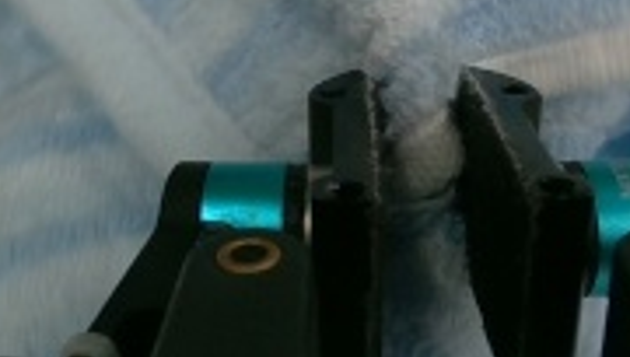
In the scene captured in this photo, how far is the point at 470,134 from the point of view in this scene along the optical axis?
0.103 metres

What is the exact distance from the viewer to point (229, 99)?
0.462ft

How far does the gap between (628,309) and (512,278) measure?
0.016 metres

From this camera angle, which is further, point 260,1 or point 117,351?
point 260,1

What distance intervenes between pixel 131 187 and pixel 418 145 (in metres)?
0.050

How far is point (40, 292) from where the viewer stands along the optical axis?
0.385 feet

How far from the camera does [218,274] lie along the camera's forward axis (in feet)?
0.221

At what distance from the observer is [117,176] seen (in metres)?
0.132

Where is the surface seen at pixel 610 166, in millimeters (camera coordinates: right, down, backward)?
(32, -1, -83)

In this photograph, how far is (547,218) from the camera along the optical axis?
76 millimetres

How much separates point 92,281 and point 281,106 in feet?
0.145

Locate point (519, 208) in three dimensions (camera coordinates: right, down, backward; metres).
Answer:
(0.022, 0.003, -0.080)

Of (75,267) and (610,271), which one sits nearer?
(610,271)

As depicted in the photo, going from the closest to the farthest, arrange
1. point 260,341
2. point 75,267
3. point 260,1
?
point 260,341 < point 75,267 < point 260,1

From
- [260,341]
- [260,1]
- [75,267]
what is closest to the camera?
[260,341]

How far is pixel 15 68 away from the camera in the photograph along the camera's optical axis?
15.4cm

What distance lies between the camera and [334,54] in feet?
0.450

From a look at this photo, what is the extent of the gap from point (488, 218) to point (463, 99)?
27 mm

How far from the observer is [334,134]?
8.9 cm

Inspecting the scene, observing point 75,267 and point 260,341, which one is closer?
point 260,341

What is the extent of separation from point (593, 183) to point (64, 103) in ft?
0.328

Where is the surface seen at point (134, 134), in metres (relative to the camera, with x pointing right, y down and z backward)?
(-0.032, -0.008, -0.136)

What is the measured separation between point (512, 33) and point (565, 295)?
0.067 m
